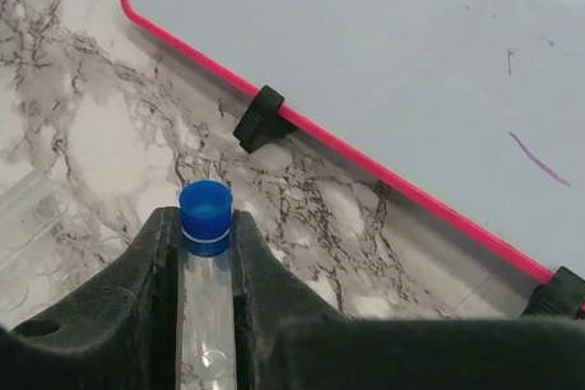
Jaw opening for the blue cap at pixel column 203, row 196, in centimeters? Around 1.2 centimeters across.
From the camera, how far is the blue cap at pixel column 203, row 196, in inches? About 5.3 inches from the camera.
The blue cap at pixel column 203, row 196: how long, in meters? Around 0.019 meters long.
